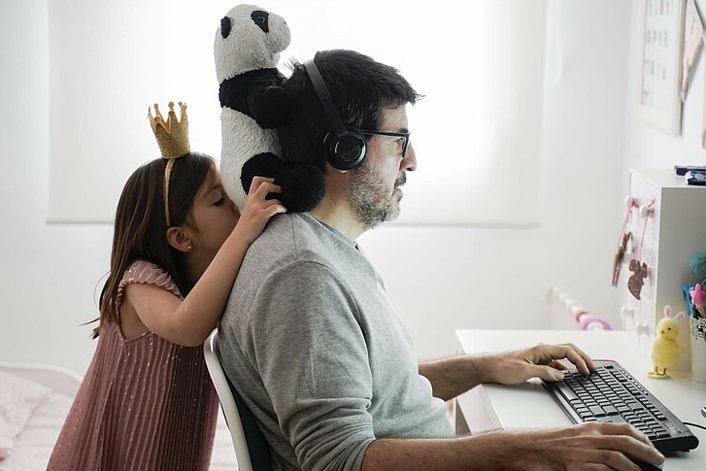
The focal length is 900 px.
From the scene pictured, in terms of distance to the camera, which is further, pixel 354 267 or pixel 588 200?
pixel 588 200

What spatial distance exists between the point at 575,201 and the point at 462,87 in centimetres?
56

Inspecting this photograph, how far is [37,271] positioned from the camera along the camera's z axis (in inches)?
127

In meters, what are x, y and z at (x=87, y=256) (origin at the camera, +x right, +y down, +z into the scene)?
(-0.94, 0.08, 3.21)

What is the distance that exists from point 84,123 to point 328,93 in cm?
187

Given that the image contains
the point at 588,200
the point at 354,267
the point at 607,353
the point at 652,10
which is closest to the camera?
the point at 354,267

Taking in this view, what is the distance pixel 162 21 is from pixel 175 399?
1774 millimetres

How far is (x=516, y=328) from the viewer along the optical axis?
10.7 ft

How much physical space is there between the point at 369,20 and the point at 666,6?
96cm

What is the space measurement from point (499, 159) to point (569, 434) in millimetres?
1902

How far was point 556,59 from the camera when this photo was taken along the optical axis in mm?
3080

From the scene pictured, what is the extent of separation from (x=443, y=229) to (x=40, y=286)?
1.45 meters

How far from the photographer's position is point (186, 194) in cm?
167

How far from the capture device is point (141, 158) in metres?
3.10

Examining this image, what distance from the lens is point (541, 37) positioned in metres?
3.00

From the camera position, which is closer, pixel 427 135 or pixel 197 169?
pixel 197 169

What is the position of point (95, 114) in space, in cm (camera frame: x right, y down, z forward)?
(-88, -41, 308)

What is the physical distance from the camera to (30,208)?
10.5 ft

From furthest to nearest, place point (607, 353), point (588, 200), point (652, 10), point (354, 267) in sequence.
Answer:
point (588, 200), point (652, 10), point (607, 353), point (354, 267)

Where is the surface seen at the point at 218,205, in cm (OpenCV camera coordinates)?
(-25, -6, 170)

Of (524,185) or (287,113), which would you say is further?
(524,185)

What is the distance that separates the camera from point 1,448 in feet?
7.18

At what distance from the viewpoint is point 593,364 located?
166cm
